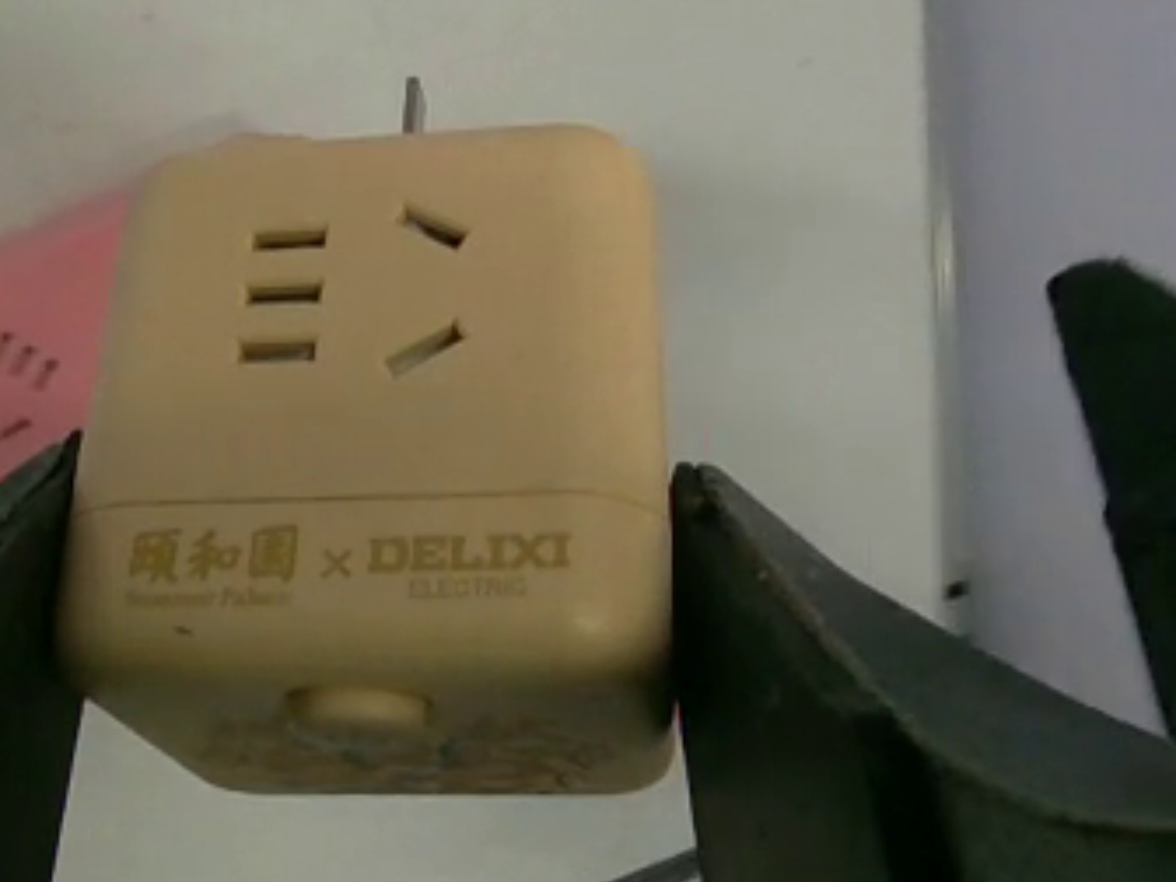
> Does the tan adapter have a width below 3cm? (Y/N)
N
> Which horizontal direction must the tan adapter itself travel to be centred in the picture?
right
